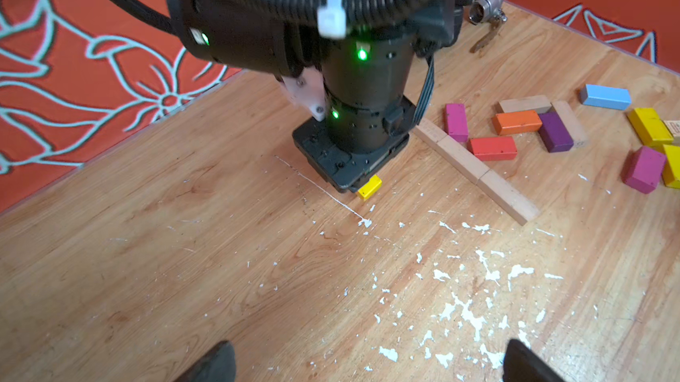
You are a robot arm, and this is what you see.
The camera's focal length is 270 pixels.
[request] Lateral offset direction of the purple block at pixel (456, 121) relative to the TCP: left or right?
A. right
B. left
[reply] A.
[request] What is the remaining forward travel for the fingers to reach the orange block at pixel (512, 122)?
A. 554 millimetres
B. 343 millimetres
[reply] B.
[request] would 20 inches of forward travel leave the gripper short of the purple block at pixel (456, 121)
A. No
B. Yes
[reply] A.
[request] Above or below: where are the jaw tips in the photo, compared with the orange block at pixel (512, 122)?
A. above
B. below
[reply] B.
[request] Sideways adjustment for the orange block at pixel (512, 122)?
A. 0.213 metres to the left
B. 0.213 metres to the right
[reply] B.
